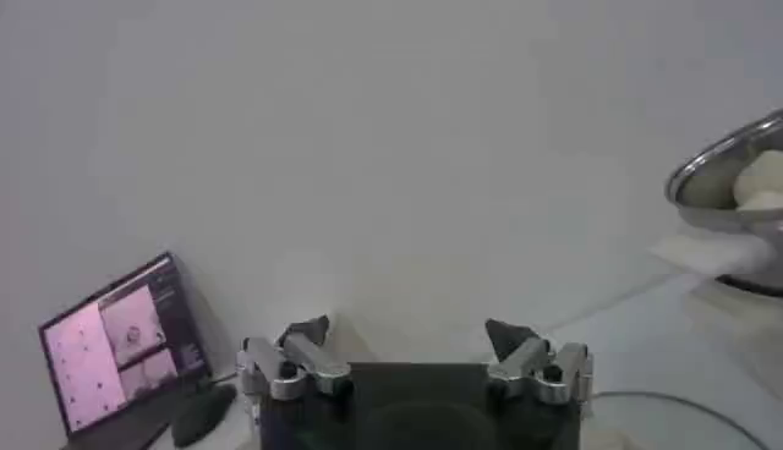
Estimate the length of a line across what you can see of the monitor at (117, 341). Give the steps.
True size ≈ 24.2 cm
Endpoints: (96, 293), (144, 399)
Size in pixels = √((144 - 96)² + (399 - 293)²) = 116 px
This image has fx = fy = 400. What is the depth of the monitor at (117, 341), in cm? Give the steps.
Depth = focal length · true size / size in pixels = 400 · 24.2 / 116 = 83.4 cm
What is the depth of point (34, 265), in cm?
87.5
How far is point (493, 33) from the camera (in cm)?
61.9
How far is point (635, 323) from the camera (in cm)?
60.4
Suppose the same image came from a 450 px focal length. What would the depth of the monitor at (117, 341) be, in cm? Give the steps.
Depth = focal length · true size / size in pixels = 450 · 24.2 / 116 = 93.9 cm
